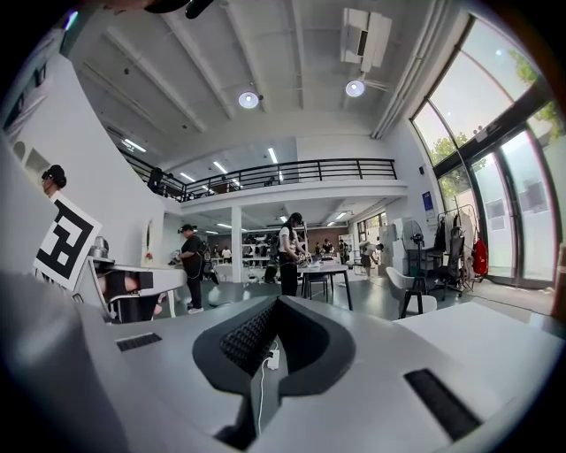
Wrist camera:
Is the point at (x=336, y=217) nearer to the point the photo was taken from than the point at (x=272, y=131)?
no

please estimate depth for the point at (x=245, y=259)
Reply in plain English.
The camera is separated from the point at (x=245, y=259) by 12.4 ft.

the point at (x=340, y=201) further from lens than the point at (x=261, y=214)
no

